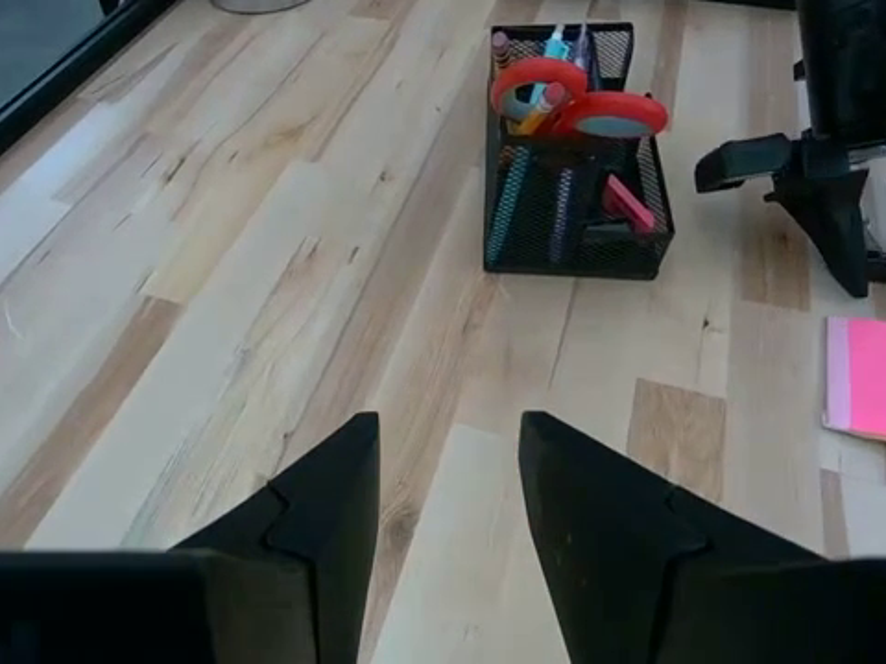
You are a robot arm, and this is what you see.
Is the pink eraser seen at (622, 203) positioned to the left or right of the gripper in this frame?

right

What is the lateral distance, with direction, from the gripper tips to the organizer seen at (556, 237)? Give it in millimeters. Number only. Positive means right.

+81

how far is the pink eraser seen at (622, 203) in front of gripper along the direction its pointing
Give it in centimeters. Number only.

25.1

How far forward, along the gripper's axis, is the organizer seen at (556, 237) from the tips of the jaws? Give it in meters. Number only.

0.250

